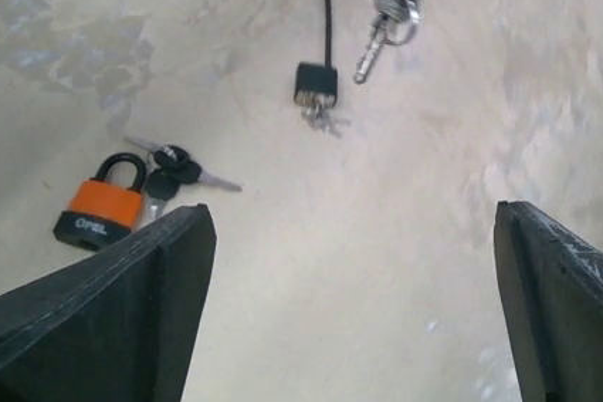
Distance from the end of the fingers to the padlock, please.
31 centimeters.

